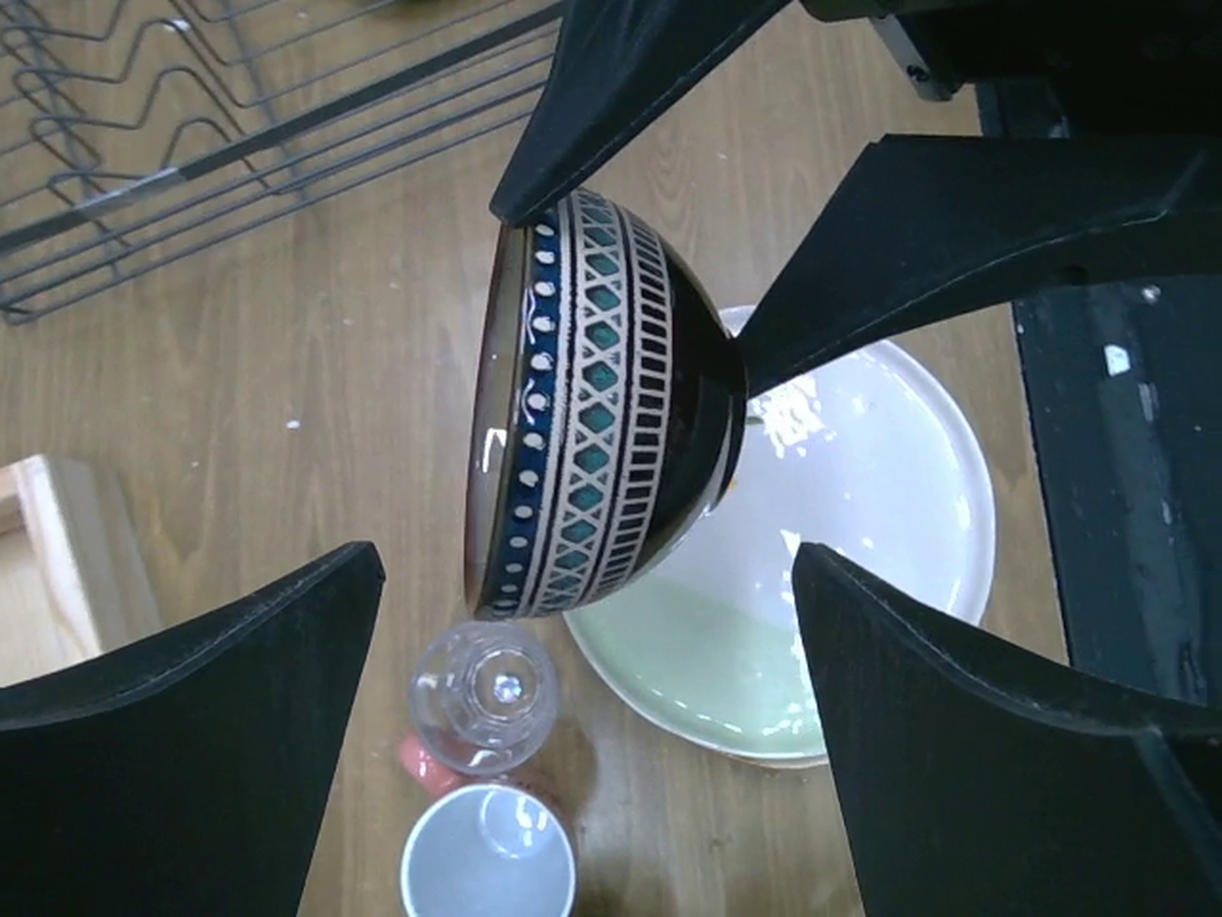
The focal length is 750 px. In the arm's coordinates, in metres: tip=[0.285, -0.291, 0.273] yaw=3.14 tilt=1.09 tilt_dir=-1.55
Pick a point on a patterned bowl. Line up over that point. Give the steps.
Patterned bowl: pixel (613, 381)
Spot straight below the gripper: (586, 564)
Error right in the picture ≈ 0.006 m
Error up in the picture ≈ 0.034 m
Picture right, in the arm's axes = (cos(yaw), sin(yaw)) = (cos(3.14), sin(3.14)) = (-1.000, 0.002)
Picture up, in the arm's axes = (-sin(yaw), cos(yaw)) = (-0.002, -1.000)
Move = error right * picture right + error up * picture up = 0.006 * (-1.000, 0.002) + 0.034 * (-0.002, -1.000) = (-0.006, -0.034) m
Target = tip + move = (0.285, -0.291) + (-0.006, -0.034) = (0.279, -0.325) m
Length of the move = sqrt((-0.006)^2 + (-0.034)^2) = 0.035 m
Lined up to begin with (within 0.02 m)? 0.035 >= 0.02, so no
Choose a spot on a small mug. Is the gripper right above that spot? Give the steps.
Small mug: pixel (485, 851)
Spot straight below the gripper: (586, 564)
Error right in the picture ≈ -0.067 m
Error up in the picture ≈ -0.117 m
Picture right, in the arm's axes = (cos(yaw), sin(yaw)) = (cos(3.14), sin(3.14)) = (-1.000, 0.002)
Picture up, in the arm's axes = (-sin(yaw), cos(yaw)) = (-0.002, -1.000)
Move = error right * picture right + error up * picture up = -0.067 * (-1.000, 0.002) + (-0.117) * (-0.002, -1.000) = (0.067, 0.117) m
Target = tip + move = (0.285, -0.291) + (0.067, 0.117) = (0.352, -0.174) m
Length of the move = sqrt(0.067^2 + 0.117^2) = 0.135 m
Lined up (within 0.02 m)? 0.135 >= 0.02, so no
